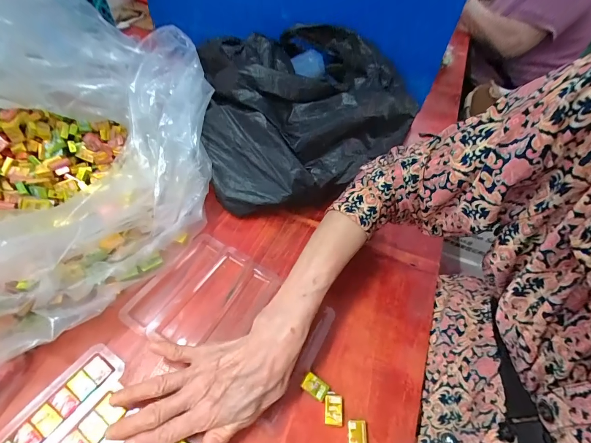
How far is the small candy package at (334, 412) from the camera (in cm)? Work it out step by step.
Edge pixels: (333, 393), (333, 426)
True size ≈ 3.2 cm
Size in pixels = 426 − 393 = 33 px
Focal length ≈ 310 px
Depth = focal length × true size ÷ size in pixels = 310 × 3.2 ÷ 33 = 30.1 cm
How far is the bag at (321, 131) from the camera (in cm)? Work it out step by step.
Edge pixels: (204, 118), (414, 118)
True size ≈ 31.9 cm
Size in pixels = 414 − 204 = 210 px
Depth = focal length × true size ÷ size in pixels = 310 × 31.9 ÷ 210 = 47.1 cm
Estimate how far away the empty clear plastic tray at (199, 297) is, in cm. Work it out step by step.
Edge pixels: (212, 237), (143, 335)
True size ≈ 14.3 cm
Size in pixels = √((212 − 143)² + (335 − 237)²) = 120 px
Depth = focal length × true size ÷ size in pixels = 310 × 14.3 ÷ 120 = 36.9 cm
